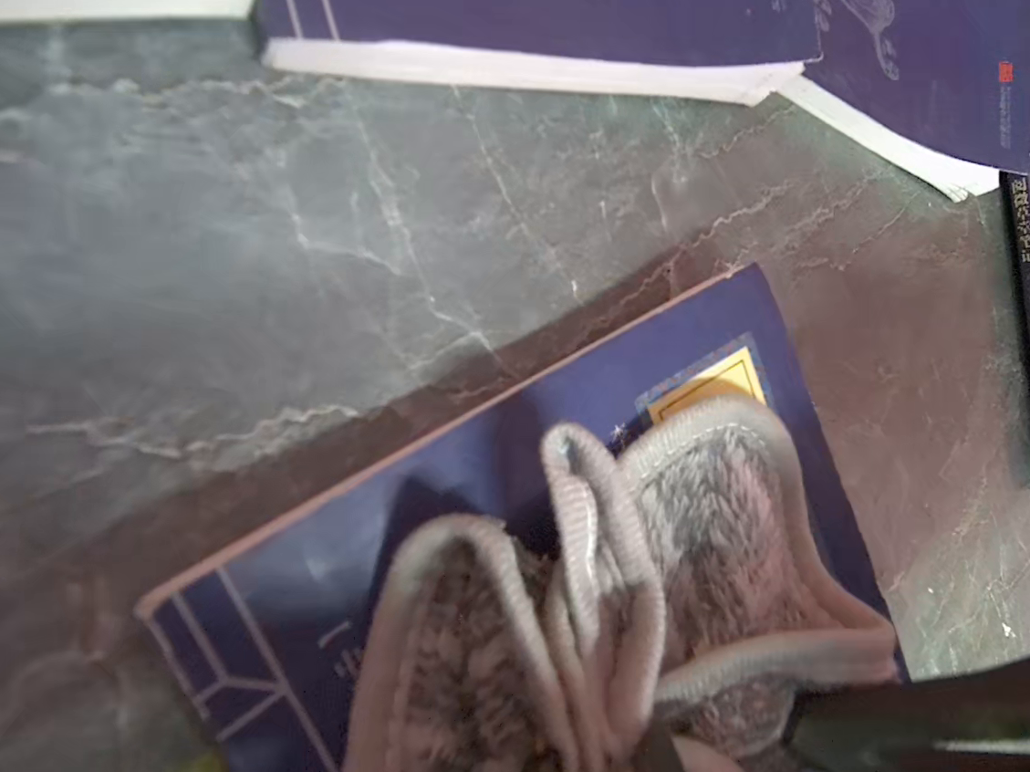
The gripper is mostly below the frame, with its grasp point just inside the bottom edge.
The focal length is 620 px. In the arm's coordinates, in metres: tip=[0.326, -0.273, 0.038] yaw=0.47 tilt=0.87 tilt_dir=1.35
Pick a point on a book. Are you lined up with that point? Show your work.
Book: at (320, 582)
Spot straight below the gripper: (602, 752)
Error right in the picture: about -0.038 m
Error up in the picture: about 0.025 m
Picture right, in the arm's axes = (cos(yaw), sin(yaw)) = (cos(0.47), sin(0.47)) = (0.892, 0.453)
Picture up, in the arm's axes = (-sin(yaw), cos(yaw)) = (-0.453, 0.892)
Move = error right * picture right + error up * picture up = -0.038 * (0.892, 0.453) + 0.025 * (-0.453, 0.892) = (-0.045, 0.005) m
Target = tip + move = (0.326, -0.273) + (-0.045, 0.005) = (0.281, -0.268) m
Distance to move = sqrt((-0.045)^2 + 0.005^2) = 0.045 m
Lined up (within 0.02 m)? 0.045 >= 0.02, so no
